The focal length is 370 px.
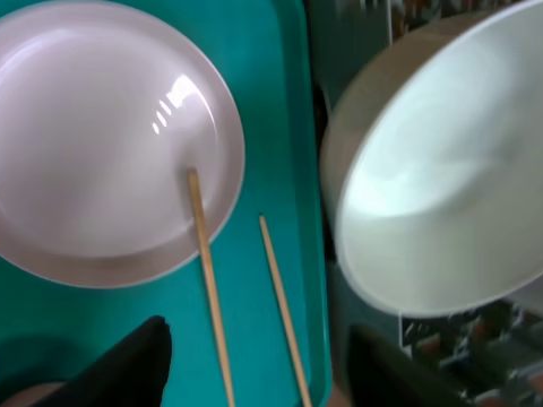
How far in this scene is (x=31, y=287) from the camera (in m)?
0.260

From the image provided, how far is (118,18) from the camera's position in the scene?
22.4 cm

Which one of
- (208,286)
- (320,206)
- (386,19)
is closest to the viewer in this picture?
(386,19)

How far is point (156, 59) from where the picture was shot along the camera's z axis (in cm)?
24.5

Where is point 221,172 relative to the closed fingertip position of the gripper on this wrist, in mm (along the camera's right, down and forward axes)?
(-34, -57, 180)

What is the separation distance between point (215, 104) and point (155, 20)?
6.4 cm

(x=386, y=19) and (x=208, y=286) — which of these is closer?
(x=386, y=19)

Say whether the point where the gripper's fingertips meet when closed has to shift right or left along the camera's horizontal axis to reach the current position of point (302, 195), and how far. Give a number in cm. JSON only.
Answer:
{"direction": "right", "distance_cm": 3.0}

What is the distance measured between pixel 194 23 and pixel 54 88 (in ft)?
0.337

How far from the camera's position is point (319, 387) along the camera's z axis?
1.175ft

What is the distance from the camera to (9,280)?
25.5 centimetres

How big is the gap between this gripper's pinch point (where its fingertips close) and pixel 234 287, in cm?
22.3

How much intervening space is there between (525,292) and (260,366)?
25.1 centimetres

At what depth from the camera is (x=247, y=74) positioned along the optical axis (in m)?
0.274

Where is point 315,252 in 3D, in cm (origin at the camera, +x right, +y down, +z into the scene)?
(3.7, 4.2, 31.8)

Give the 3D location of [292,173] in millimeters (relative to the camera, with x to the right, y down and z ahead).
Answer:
(17, -25, 305)

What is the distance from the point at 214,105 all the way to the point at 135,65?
59mm

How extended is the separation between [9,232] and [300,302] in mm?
236

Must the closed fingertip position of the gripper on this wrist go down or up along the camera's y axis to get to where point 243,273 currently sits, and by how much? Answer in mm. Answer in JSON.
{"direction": "down", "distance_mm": 25}

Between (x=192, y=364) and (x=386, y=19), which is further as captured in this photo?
(x=192, y=364)

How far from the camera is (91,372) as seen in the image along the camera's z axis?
2.48 inches

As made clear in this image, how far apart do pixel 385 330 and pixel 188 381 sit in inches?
6.95

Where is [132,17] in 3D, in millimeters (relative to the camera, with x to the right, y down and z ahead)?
(-87, -116, 225)

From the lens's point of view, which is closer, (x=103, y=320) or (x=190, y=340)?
(x=103, y=320)

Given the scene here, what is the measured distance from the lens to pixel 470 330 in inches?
14.60

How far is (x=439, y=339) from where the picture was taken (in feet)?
1.190

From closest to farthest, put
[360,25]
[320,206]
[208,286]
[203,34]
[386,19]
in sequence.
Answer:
[386,19] < [360,25] < [203,34] < [208,286] < [320,206]
